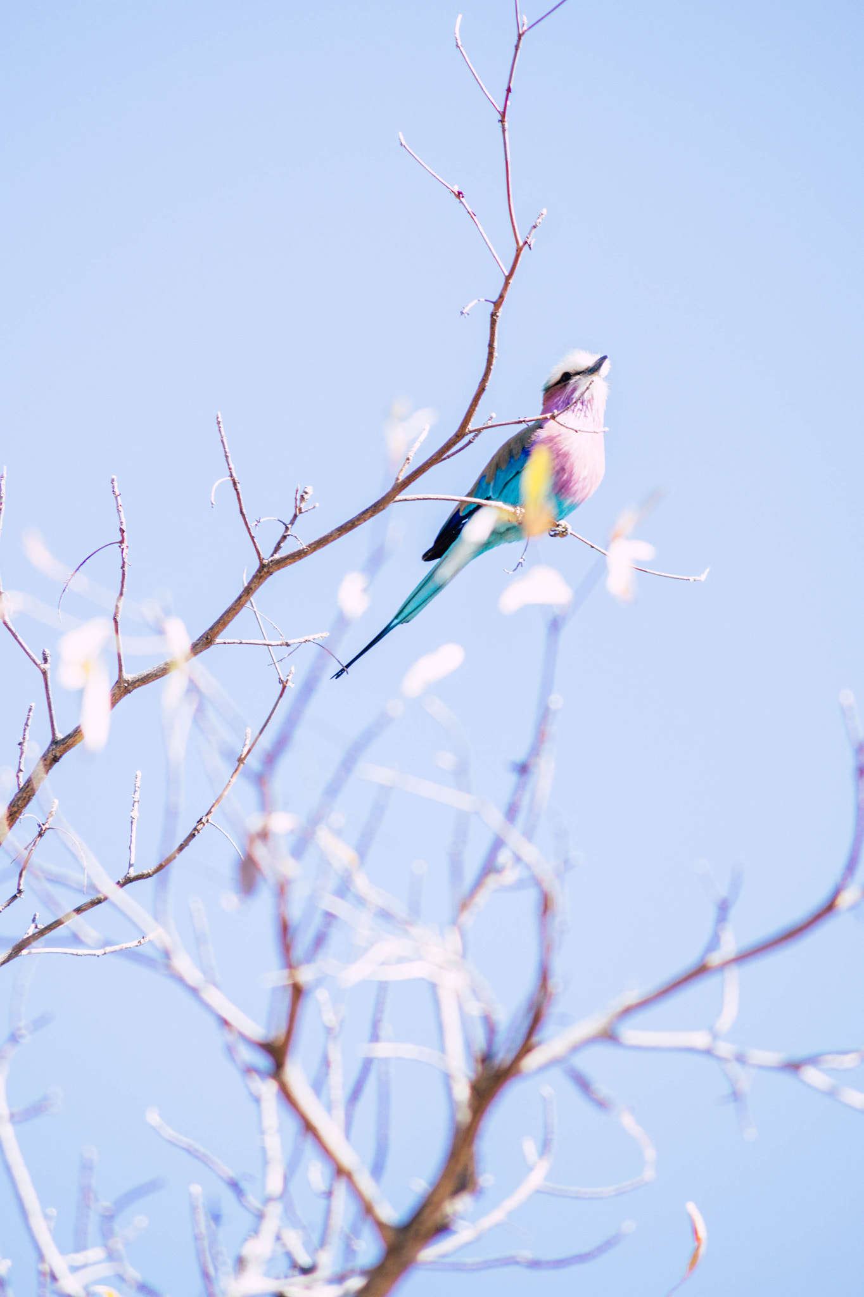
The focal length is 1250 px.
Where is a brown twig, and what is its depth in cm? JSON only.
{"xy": [122, 579], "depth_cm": 93.7}
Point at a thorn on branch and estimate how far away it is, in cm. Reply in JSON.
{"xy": [133, 821], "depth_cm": 102.5}
